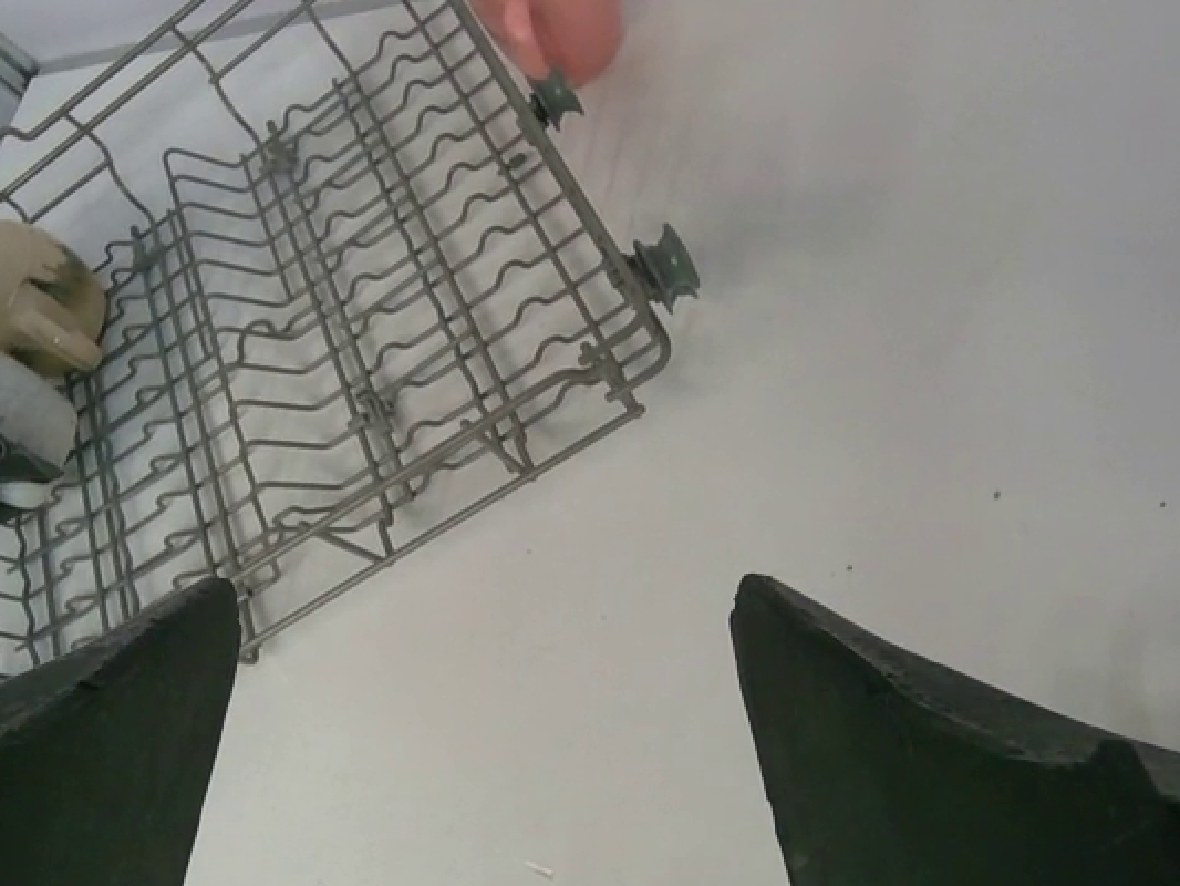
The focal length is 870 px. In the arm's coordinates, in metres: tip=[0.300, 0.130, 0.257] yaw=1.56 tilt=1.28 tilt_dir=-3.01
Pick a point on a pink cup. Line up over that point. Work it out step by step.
Pink cup: at (547, 7)
Going straight down, the gripper lands at: (743, 713)
Gap right in the picture ≈ -0.054 m
Gap up in the picture ≈ 0.354 m
Picture right, in the arm's axes = (cos(yaw), sin(yaw)) = (cos(1.56), sin(1.56)) = (0.011, 1.000)
Picture up, in the arm's axes = (-sin(yaw), cos(yaw)) = (-1.000, 0.011)
Move = gap right * picture right + gap up * picture up = -0.054 * (0.011, 1.000) + 0.354 * (-1.000, 0.011) = (-0.355, -0.050) m
Goal = tip + move = (0.300, 0.130) + (-0.355, -0.050) = (-0.055, 0.080) m
Length of the move = sqrt((-0.355)^2 + (-0.050)^2) = 0.359 m
Lined up before moving (within 0.02 m)? 0.359 >= 0.02, so no
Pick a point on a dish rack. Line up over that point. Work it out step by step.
Dish rack: at (381, 317)
Going straight down, the gripper lands at: (743, 713)
Gap right in the picture ≈ -0.190 m
Gap up in the picture ≈ 0.238 m
Picture right, in the arm's axes = (cos(yaw), sin(yaw)) = (cos(1.56), sin(1.56)) = (0.011, 1.000)
Picture up, in the arm's axes = (-sin(yaw), cos(yaw)) = (-1.000, 0.011)
Move = gap right * picture right + gap up * picture up = -0.190 * (0.011, 1.000) + 0.238 * (-1.000, 0.011) = (-0.240, -0.187) m
Goal = tip + move = (0.300, 0.130) + (-0.240, -0.187) = (0.060, -0.057) m
Length of the move = sqrt((-0.240)^2 + (-0.187)^2) = 0.304 m
Lined up before moving (within 0.02 m)? 0.304 >= 0.02, so no
